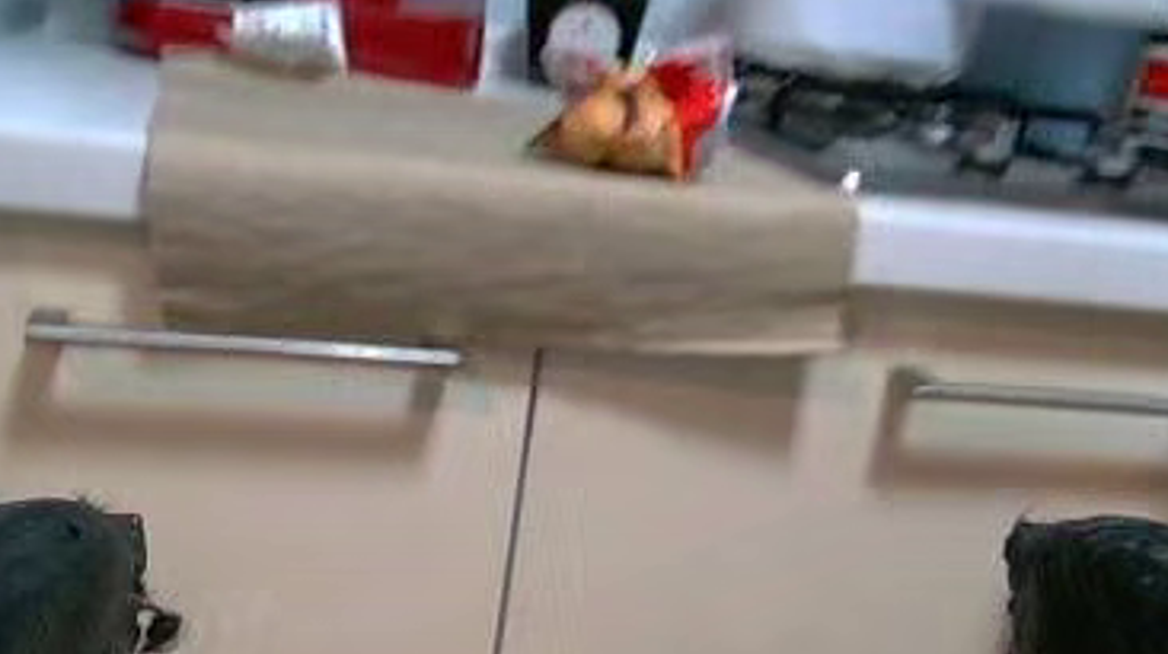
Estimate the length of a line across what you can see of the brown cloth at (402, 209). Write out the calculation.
Actual span ≈ 32.8 cm
Edges: (141, 187), (854, 247)
Span in pixels = √((854 − 141)² + (247 − 187)²) = 716 px
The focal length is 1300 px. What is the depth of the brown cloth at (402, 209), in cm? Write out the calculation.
Distance from the camera = focal length × actual span ÷ span in pixels = 1300 × 32.8 ÷ 716 = 59.6 cm
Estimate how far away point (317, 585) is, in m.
0.659
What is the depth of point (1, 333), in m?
0.586
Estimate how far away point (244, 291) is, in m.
0.584
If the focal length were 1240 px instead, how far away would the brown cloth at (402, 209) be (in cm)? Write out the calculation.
Distance from the camera = focal length × actual span ÷ span in pixels = 1240 × 32.8 ÷ 716 = 56.8 cm
